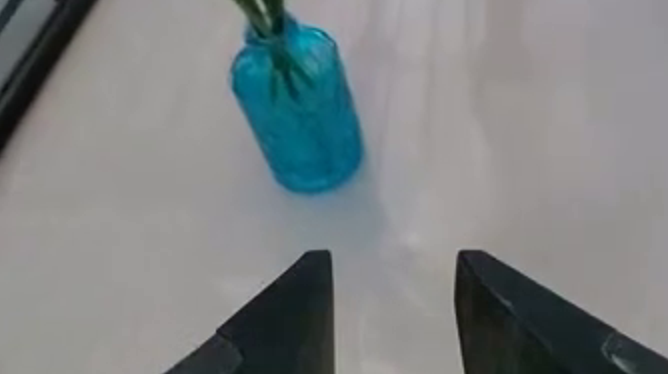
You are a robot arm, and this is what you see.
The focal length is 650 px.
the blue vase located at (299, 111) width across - 6.0 cm
